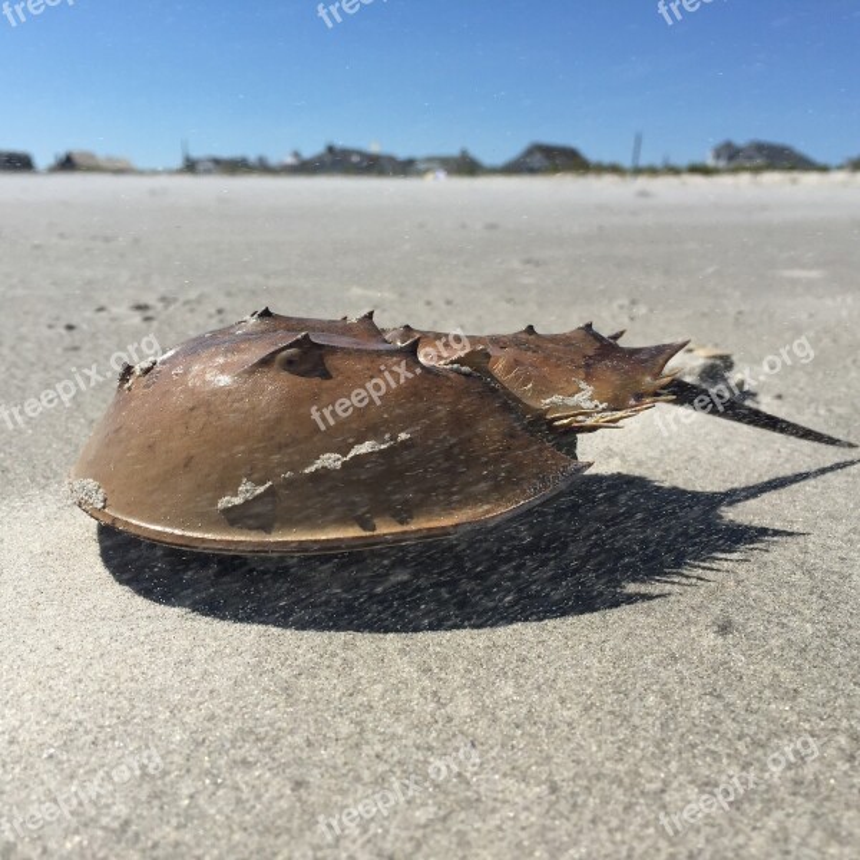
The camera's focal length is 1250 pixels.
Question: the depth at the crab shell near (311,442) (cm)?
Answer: 41.0 centimeters

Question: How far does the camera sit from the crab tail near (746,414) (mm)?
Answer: 518 millimeters

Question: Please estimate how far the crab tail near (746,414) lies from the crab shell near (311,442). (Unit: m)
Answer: 0.202 meters

